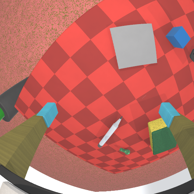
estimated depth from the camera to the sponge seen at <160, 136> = 18 centimeters
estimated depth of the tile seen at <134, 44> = 13 centimeters
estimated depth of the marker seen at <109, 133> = 22 centimeters
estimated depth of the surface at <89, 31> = 13 centimeters
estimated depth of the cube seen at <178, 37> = 9 centimeters
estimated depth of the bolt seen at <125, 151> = 25 centimeters
